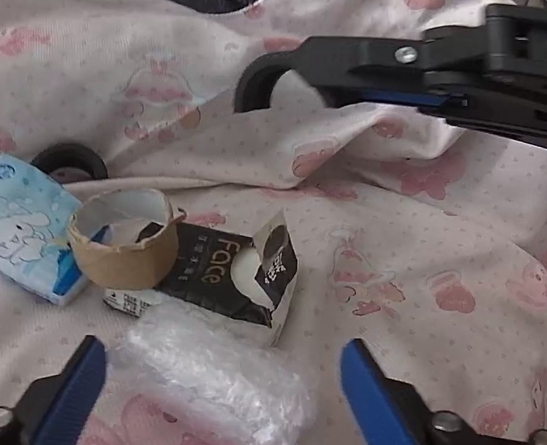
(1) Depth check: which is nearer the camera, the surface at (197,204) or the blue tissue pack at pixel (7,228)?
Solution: From the camera's viewpoint, the closer of the surface at (197,204) and the blue tissue pack at pixel (7,228) is the blue tissue pack at pixel (7,228).
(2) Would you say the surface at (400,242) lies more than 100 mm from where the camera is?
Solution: yes
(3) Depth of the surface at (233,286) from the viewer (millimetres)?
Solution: The distance between the lens and the surface at (233,286) is 149 mm.
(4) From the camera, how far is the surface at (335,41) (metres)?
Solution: The depth of the surface at (335,41) is 0.117 m.
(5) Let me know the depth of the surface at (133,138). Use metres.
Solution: The camera is separated from the surface at (133,138) by 0.219 m.
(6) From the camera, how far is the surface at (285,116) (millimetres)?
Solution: Relative to the camera, the surface at (285,116) sits at a depth of 260 mm.
